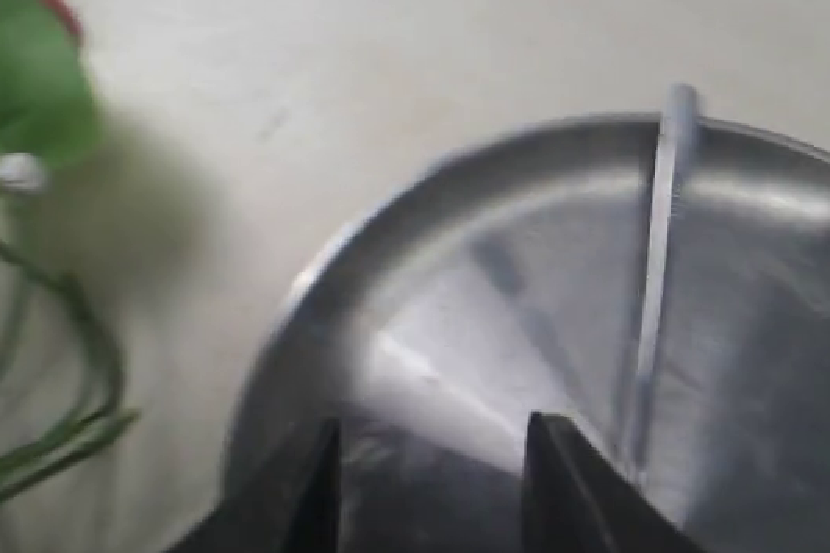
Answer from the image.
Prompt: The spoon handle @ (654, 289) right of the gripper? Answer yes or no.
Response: yes

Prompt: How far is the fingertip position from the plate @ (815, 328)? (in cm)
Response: 16.3 cm

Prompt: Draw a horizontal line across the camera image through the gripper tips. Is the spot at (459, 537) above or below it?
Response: below

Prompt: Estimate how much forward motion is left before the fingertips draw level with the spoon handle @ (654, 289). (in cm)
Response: 12.0 cm

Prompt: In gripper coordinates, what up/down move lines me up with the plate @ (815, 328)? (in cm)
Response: down by 2.9 cm

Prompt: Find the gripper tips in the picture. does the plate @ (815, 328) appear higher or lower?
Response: higher

